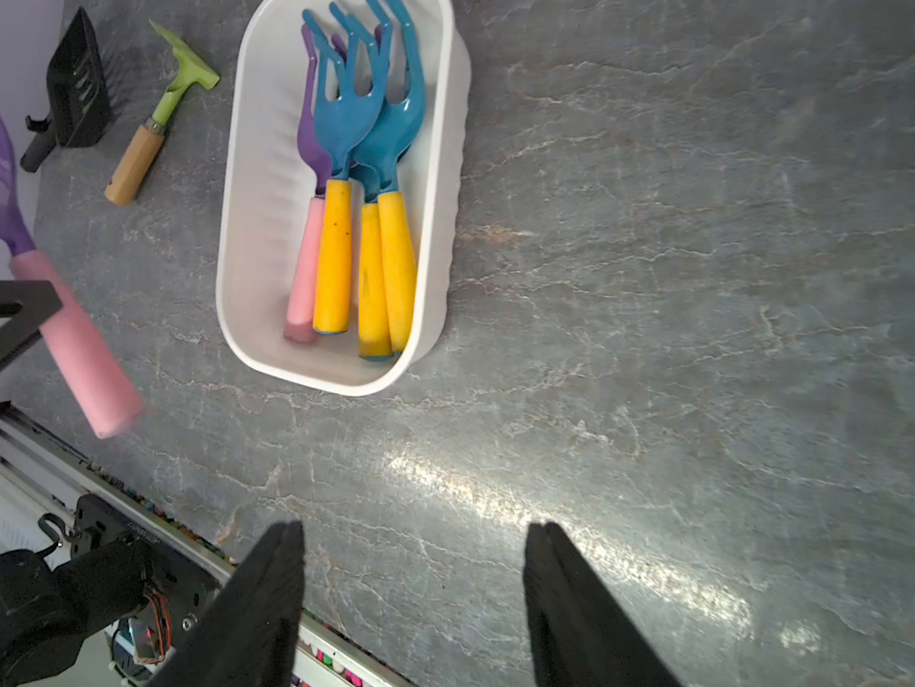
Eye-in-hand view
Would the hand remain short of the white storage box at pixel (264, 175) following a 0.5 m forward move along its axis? no
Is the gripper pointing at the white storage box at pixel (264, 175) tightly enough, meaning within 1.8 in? no
